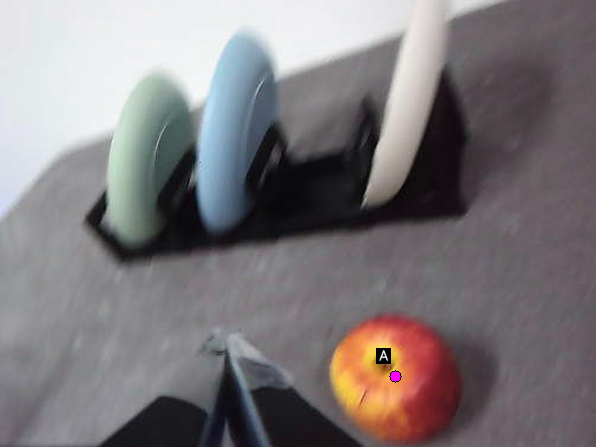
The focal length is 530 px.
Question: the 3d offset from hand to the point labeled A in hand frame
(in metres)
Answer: 0.093 m to the right, 0.102 m down and 0.133 m forward.

